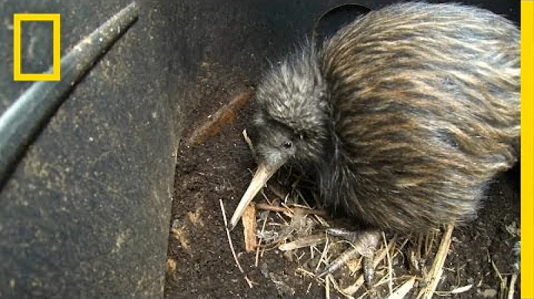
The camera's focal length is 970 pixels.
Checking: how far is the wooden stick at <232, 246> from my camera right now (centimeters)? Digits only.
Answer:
66.2
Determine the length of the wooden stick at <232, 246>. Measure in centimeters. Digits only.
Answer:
6.3
